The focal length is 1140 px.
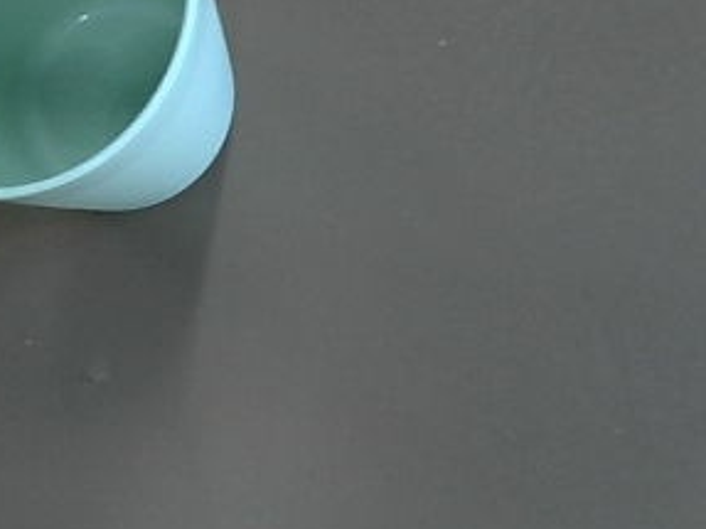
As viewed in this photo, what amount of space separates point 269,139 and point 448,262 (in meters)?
0.054

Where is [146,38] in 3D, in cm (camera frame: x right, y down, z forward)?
(-5.2, -5.7, 28.7)

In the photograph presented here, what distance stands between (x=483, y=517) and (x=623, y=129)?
98 millimetres

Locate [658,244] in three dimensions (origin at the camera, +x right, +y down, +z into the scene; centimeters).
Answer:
(7.2, -0.5, 27.0)

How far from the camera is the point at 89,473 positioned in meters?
0.276

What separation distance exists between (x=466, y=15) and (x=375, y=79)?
0.089 ft

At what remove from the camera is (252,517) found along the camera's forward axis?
10.68 inches

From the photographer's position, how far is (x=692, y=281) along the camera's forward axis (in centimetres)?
26.8

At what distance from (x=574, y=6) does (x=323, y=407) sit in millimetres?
115

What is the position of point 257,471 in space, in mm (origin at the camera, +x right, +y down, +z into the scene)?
(-23, 50, 272)

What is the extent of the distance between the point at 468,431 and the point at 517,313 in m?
0.030

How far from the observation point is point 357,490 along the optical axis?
0.270 meters

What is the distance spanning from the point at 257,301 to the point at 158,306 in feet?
0.081

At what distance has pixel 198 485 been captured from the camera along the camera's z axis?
10.76 inches

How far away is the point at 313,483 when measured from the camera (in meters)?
0.271

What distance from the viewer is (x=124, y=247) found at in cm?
28.2

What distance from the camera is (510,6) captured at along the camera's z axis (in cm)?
28.0

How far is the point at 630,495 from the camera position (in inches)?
10.40
